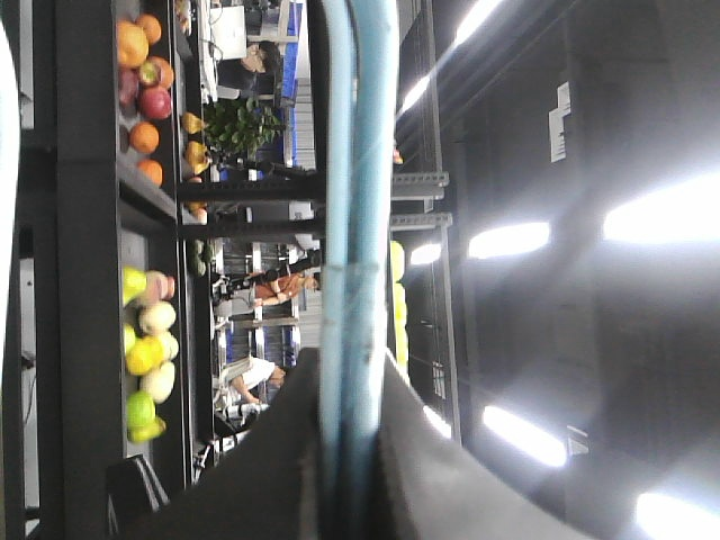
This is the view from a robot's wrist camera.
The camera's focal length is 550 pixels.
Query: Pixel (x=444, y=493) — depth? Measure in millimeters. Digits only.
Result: 69
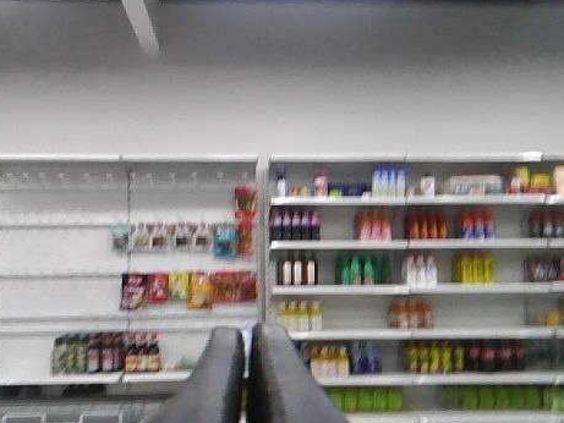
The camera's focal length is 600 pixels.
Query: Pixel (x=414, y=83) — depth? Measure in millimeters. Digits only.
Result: 4533
